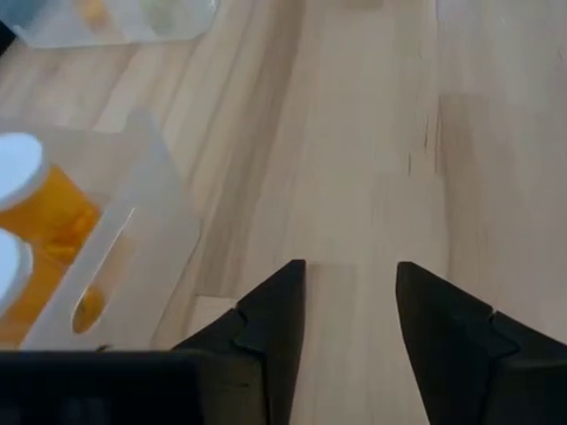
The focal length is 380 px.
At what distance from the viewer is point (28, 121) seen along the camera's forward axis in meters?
0.327

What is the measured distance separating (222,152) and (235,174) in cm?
2.2

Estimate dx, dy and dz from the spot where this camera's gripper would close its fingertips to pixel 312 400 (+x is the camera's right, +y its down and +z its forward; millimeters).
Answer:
(-6, 76, 86)

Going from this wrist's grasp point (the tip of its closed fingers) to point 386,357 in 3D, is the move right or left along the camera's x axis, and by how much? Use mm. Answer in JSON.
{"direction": "right", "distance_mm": 33}

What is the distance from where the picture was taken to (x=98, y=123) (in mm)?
314

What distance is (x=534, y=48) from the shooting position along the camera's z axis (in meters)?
0.276

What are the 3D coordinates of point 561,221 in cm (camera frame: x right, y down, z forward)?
(16.4, 0.5, 20.9)

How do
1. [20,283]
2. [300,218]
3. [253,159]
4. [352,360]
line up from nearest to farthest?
[20,283] < [352,360] < [300,218] < [253,159]

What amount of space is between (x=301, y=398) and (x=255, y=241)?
0.307 ft

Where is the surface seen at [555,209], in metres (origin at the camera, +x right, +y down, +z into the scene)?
(0.163, -0.002, 0.212)

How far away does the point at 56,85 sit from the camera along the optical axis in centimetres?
34.5

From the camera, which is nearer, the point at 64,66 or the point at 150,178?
the point at 150,178

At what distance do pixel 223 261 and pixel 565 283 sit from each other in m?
0.195

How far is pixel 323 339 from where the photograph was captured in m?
0.207

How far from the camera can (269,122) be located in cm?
28.4

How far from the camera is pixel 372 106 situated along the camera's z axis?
10.80 inches

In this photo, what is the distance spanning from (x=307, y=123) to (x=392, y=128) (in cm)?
6.1

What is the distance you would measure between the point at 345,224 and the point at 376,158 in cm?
5.3

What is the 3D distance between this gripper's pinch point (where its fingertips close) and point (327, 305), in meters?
0.113

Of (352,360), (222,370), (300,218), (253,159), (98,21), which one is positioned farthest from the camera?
(98,21)

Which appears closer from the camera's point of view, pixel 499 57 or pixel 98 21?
pixel 499 57

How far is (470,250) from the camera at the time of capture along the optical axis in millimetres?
213

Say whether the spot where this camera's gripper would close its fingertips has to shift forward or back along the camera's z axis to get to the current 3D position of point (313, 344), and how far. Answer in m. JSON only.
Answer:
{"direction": "forward", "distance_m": 0.099}

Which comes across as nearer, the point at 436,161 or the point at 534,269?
the point at 534,269

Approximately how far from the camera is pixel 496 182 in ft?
0.750

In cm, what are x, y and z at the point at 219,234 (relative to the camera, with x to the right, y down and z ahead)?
(-4.0, 1.4, 24.6)

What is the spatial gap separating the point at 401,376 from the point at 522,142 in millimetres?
170
